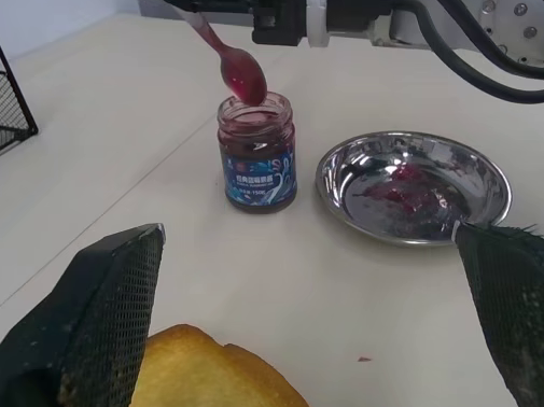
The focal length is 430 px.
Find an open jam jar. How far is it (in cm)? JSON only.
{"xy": [256, 154], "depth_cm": 28.9}
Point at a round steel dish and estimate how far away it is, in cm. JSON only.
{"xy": [470, 169], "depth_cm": 32.6}
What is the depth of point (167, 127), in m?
0.450
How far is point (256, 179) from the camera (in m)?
0.300
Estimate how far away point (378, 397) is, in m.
0.214
